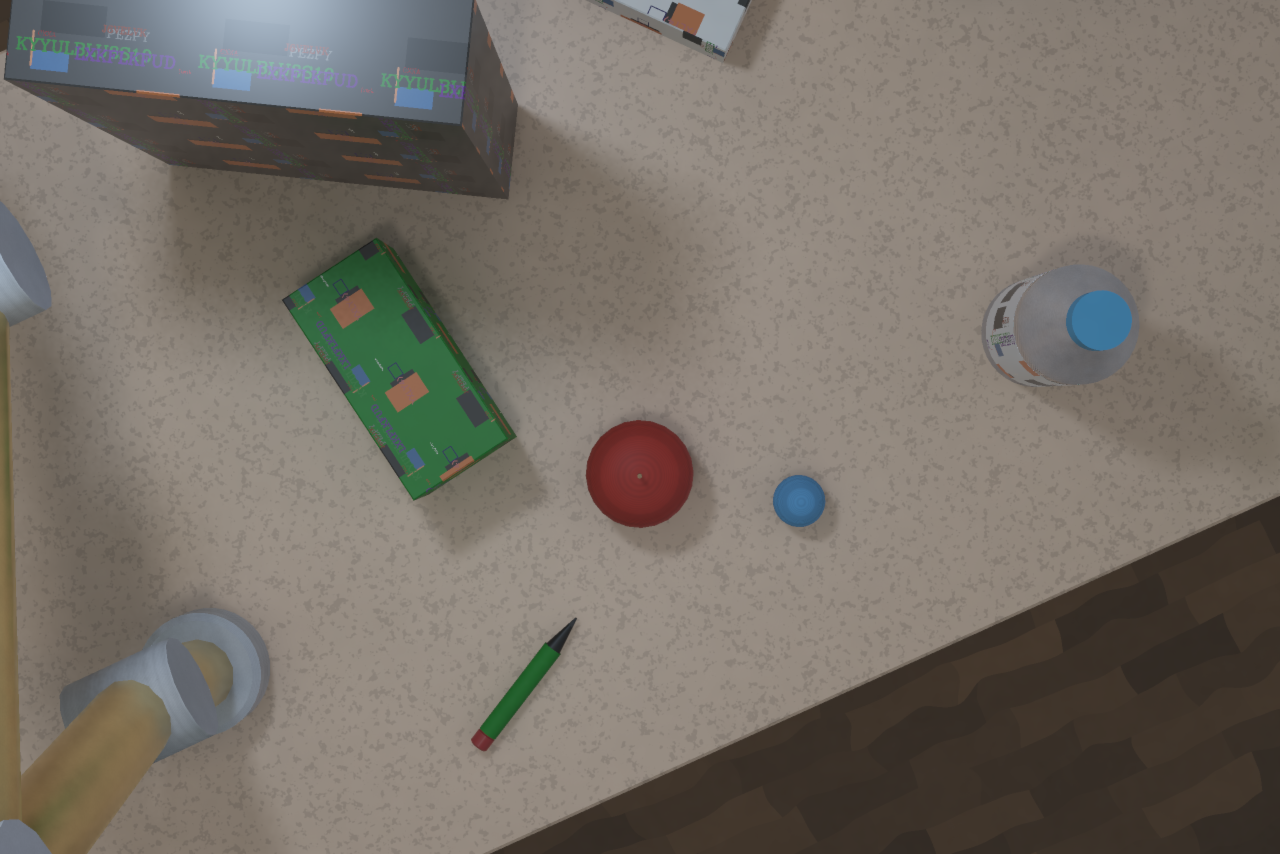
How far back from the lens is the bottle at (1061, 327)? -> 95.6 cm.
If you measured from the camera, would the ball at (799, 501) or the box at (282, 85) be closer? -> The box.
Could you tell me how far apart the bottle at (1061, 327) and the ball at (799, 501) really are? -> 18.9 cm.
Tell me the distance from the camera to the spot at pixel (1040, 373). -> 99.2 cm.
